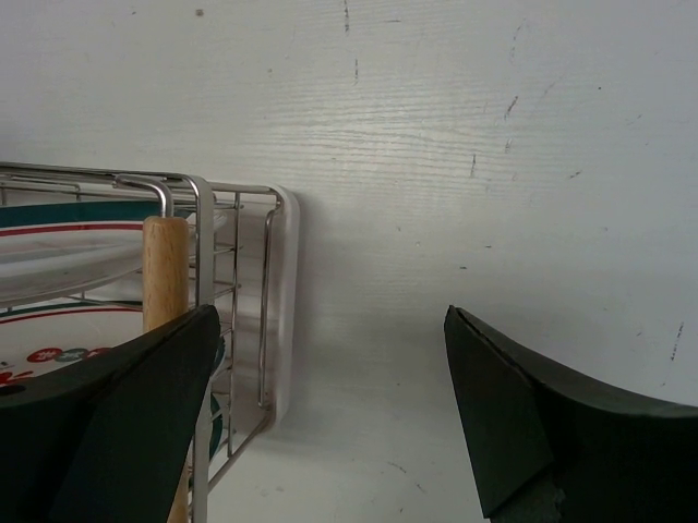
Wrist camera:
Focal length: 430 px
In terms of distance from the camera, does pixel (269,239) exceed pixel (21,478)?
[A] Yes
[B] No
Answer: A
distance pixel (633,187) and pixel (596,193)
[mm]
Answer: 22mm.
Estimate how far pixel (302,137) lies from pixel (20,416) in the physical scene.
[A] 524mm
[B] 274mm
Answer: B
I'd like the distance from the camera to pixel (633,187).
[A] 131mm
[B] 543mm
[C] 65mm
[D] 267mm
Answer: D
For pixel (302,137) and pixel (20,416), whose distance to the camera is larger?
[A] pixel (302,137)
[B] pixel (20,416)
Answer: A
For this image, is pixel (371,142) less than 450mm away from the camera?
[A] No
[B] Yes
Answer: B
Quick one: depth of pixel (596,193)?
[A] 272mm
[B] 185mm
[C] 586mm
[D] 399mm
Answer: A
